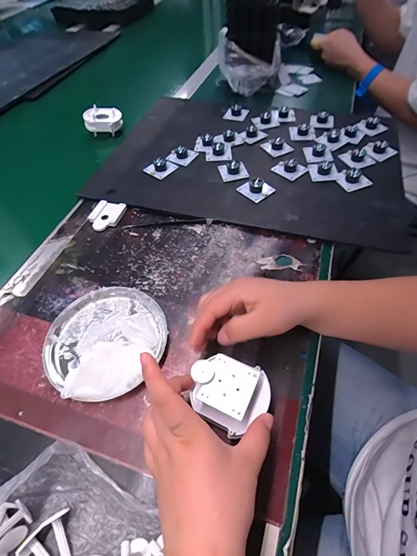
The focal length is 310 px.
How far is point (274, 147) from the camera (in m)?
0.521
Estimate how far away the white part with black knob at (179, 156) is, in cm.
53.1
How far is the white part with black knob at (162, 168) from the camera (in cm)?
51.0
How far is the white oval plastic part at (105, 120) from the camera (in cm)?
59.9
